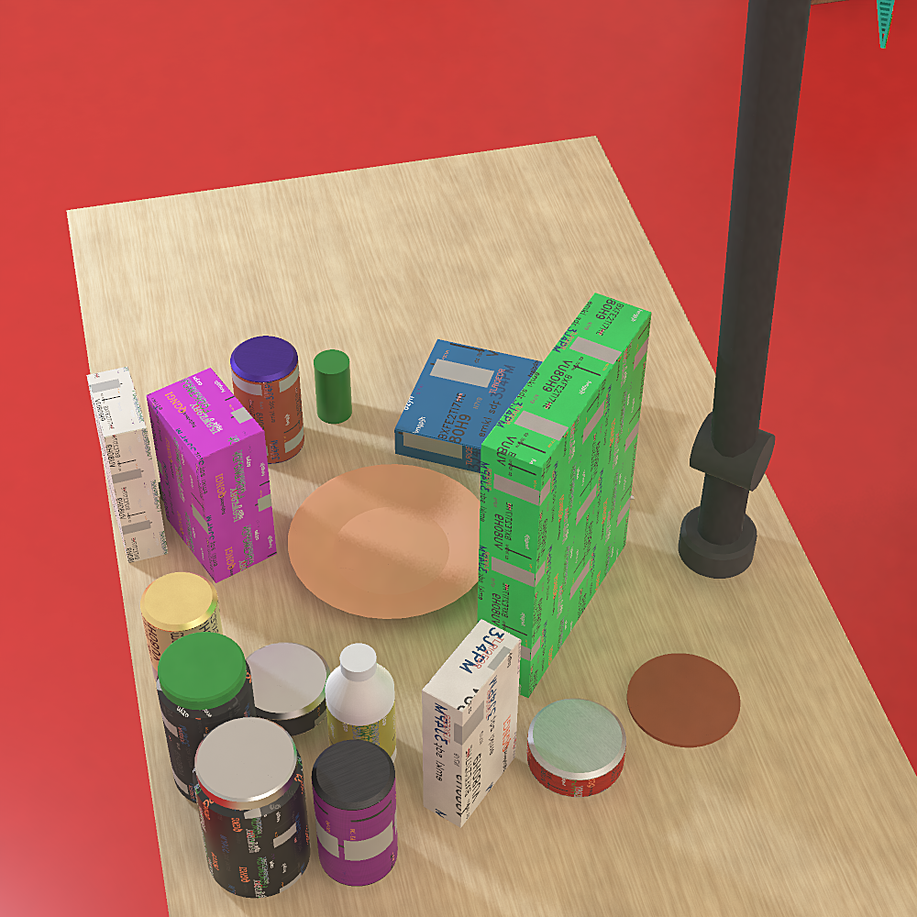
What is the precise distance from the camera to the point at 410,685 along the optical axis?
1609mm

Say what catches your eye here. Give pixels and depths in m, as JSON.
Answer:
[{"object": "jar", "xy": [200, 696], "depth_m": 1.409}, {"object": "plate", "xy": [387, 541], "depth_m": 1.723}]

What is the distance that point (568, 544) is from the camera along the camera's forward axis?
5.039 ft

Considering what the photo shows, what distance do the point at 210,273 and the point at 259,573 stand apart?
0.451m

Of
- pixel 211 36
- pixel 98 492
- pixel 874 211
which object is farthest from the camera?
pixel 211 36

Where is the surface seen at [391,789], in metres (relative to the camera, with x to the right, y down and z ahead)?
(-0.053, 0.260, 1.394)

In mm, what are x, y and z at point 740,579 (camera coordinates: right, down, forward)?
(269, 115, 1698)

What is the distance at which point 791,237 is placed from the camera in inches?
123.75

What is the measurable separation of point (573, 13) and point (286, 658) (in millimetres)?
2362

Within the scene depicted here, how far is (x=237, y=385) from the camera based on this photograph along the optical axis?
5.688 ft

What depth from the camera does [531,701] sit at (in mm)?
1597

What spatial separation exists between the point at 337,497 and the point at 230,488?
160 mm

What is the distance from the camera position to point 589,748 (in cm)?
152.0

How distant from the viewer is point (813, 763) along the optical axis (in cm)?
155.3

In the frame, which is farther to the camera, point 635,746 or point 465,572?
point 465,572

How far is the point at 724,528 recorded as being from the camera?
166.5 centimetres

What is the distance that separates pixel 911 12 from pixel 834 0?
15.6 cm

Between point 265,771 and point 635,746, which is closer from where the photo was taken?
point 265,771
